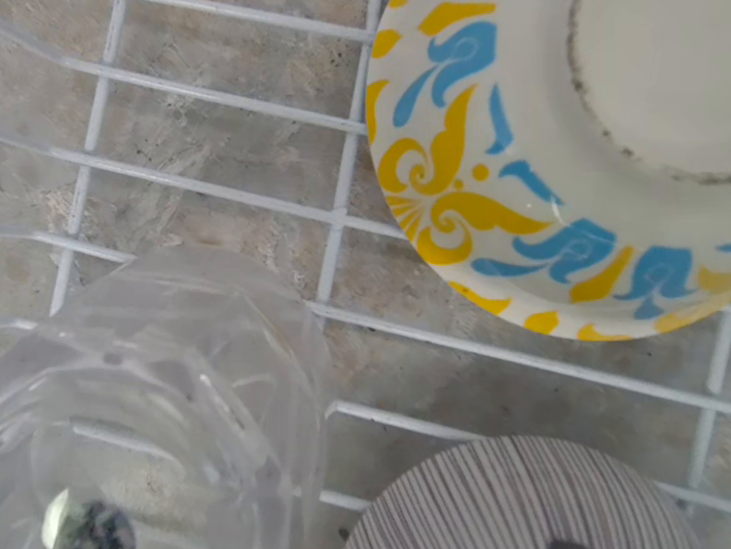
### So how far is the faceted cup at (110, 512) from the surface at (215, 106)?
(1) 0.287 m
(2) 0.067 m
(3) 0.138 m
(3)

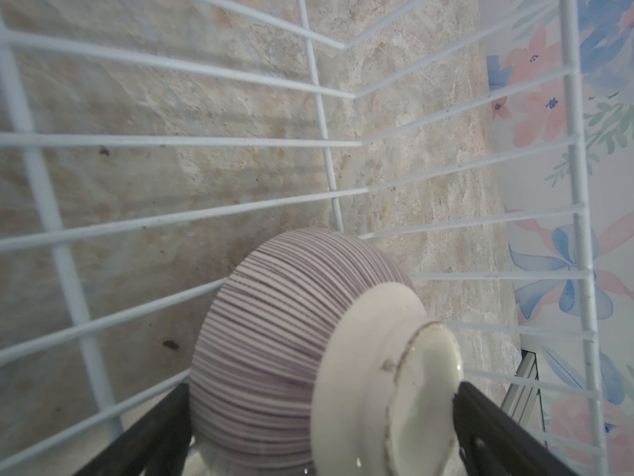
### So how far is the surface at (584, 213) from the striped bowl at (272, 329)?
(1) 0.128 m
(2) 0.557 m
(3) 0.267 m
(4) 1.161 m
(1)

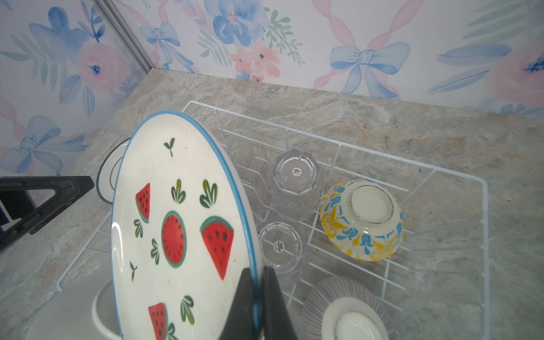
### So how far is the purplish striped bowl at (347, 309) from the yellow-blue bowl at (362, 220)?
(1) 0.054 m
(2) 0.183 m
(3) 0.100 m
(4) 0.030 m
(3)

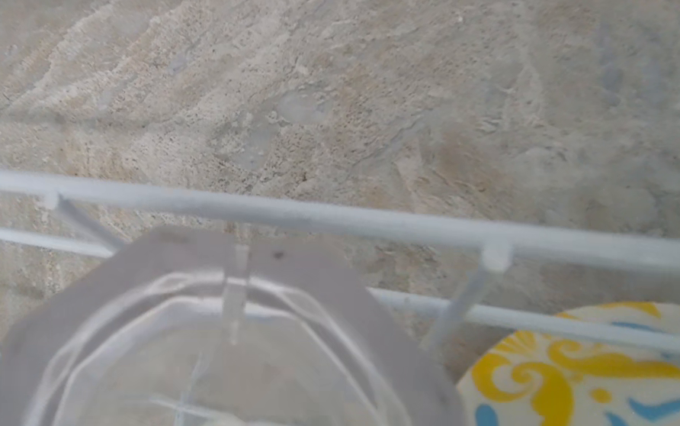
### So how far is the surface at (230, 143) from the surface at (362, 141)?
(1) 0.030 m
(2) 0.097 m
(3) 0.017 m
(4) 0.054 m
(4)

